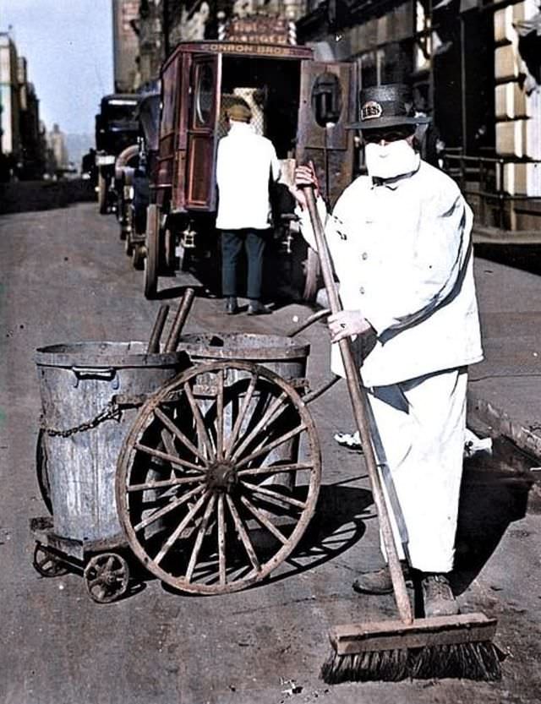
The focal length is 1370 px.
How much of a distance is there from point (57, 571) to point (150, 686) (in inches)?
49.7

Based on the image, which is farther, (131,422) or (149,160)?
(149,160)

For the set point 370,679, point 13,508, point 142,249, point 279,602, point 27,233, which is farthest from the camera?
point 27,233

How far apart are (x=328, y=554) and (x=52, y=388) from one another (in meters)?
1.52

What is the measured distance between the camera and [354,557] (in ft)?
19.9

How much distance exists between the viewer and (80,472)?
5402 millimetres

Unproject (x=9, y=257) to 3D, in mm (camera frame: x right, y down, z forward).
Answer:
(-3648, -1324, 19141)

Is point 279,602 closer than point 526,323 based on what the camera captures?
Yes

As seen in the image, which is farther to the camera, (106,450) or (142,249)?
(142,249)

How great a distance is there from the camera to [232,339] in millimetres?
6133

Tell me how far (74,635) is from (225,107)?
32.3ft

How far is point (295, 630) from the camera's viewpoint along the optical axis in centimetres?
516

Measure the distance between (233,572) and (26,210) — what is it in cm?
2646

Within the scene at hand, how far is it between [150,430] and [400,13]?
24058mm

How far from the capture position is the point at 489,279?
15.7 metres

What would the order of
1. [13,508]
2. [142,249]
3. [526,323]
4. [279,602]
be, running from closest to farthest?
[279,602], [13,508], [526,323], [142,249]

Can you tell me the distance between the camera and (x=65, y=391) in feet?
17.5

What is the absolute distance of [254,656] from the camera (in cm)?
491

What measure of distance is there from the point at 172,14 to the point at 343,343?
53.8 meters

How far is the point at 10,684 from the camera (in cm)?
469

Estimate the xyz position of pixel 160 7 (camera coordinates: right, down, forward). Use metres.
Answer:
(-4.80, -15.00, 59.53)

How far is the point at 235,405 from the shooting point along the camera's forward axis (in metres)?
5.55

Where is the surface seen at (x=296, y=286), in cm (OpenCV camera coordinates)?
(29, -75, 1559)
